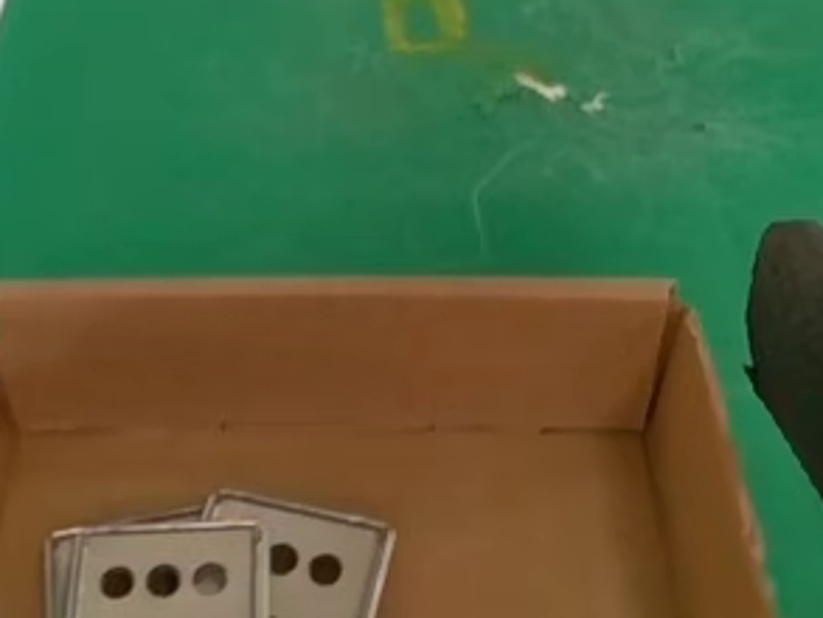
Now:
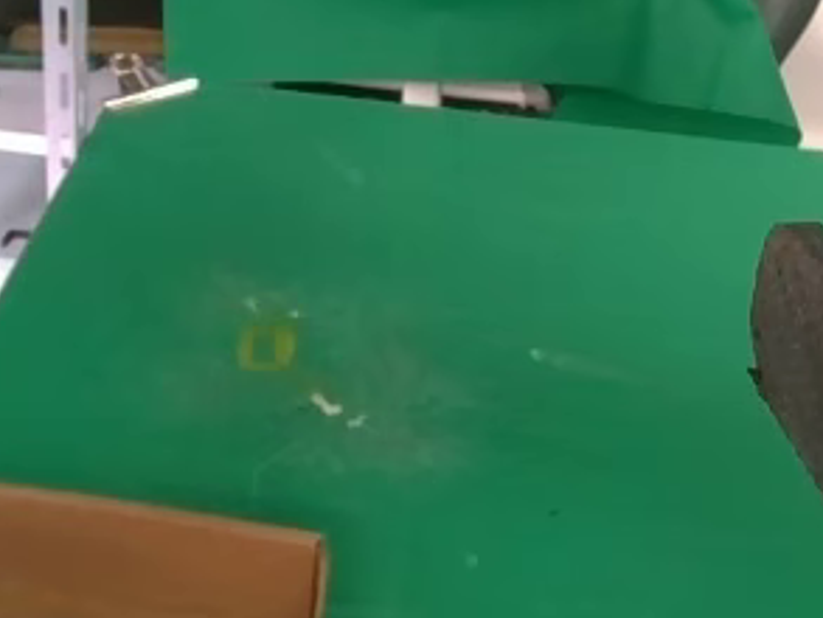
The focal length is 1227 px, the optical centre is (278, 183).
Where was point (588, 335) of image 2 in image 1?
out of view
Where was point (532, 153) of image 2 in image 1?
out of view
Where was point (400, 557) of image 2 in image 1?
[739, 293]
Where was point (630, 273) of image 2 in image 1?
out of view
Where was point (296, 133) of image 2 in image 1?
out of view
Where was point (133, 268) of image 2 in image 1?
out of view
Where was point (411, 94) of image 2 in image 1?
out of view
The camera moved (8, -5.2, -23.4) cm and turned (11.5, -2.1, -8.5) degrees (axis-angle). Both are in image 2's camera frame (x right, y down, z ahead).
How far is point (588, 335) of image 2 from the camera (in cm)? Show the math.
Match in image 1: out of view, so can't triangulate
Depth ≈ 71.0 cm
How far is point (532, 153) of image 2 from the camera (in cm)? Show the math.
Match in image 1: out of view, so can't triangulate
Depth ≈ 87.6 cm
